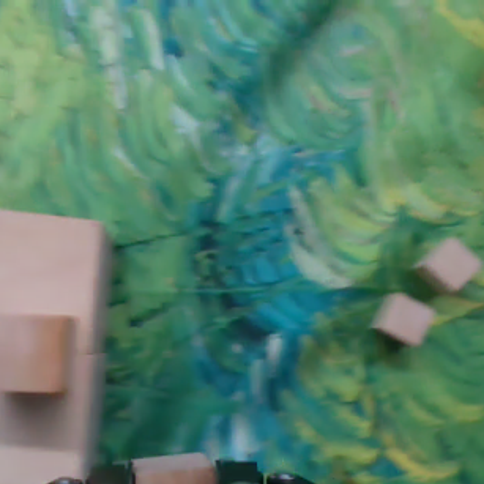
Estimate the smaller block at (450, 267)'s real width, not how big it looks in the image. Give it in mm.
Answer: 24 mm
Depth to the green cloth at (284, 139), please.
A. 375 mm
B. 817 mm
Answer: A
